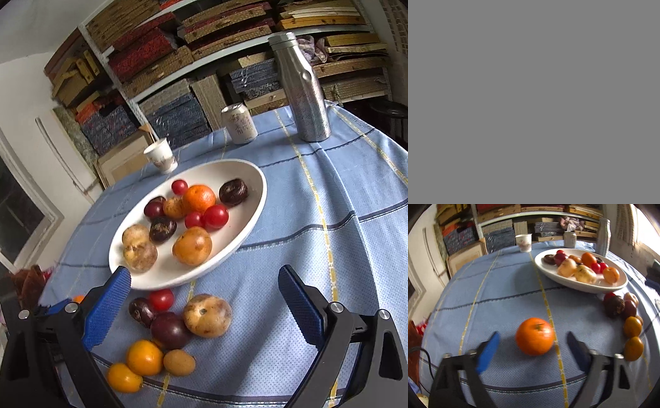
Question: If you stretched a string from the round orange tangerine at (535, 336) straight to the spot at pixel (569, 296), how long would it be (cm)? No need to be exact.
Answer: 12

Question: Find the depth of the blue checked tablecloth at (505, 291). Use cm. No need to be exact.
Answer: 20

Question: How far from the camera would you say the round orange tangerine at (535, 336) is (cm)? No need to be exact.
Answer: 9

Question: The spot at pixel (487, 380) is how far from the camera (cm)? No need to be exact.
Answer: 9

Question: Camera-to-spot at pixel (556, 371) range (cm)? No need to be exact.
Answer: 10

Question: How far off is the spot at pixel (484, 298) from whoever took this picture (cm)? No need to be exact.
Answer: 20

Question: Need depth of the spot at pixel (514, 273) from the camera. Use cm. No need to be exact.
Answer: 25

